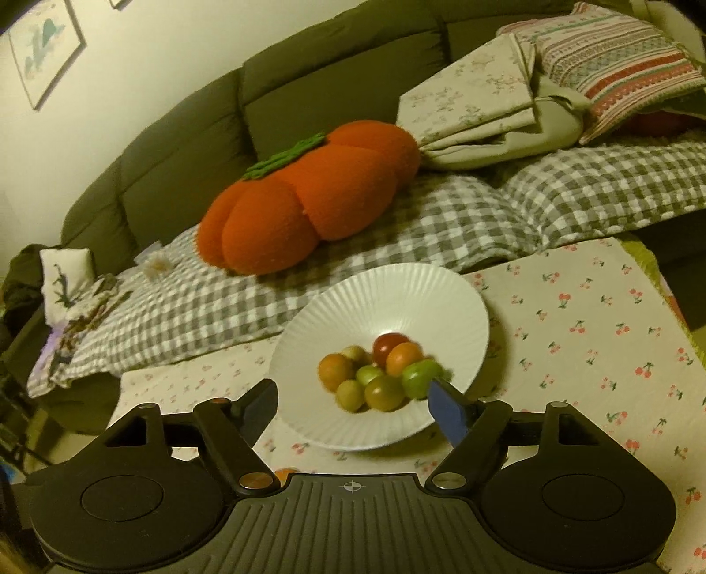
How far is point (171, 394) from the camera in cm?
43.8

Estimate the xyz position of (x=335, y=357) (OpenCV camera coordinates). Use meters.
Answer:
(-0.017, 0.047, 0.295)

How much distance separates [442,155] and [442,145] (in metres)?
0.02

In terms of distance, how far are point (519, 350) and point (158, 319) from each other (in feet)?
1.78

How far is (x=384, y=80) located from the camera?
67.4cm

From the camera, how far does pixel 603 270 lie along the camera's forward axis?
0.861ft

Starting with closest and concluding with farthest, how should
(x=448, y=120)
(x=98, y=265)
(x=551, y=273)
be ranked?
1. (x=551, y=273)
2. (x=448, y=120)
3. (x=98, y=265)

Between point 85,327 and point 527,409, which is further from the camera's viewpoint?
point 85,327

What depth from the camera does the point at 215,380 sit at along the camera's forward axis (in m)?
0.42

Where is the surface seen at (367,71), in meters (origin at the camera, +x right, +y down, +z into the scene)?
(0.036, -0.588, 0.676)

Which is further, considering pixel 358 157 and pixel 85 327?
pixel 85 327

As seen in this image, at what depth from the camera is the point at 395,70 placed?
65.8 centimetres

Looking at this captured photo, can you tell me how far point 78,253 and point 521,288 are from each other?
1488 mm

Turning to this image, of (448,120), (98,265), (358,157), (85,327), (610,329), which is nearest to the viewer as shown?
(610,329)

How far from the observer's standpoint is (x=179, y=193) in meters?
0.91

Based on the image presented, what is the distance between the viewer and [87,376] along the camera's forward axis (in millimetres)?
604

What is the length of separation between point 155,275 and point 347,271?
513 mm

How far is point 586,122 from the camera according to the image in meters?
0.35

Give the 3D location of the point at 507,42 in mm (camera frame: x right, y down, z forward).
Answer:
(266, -454, 384)

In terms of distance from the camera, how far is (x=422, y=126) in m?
0.52

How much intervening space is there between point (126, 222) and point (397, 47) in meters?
1.09

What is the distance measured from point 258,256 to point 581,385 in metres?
0.37

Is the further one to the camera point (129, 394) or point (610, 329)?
point (129, 394)
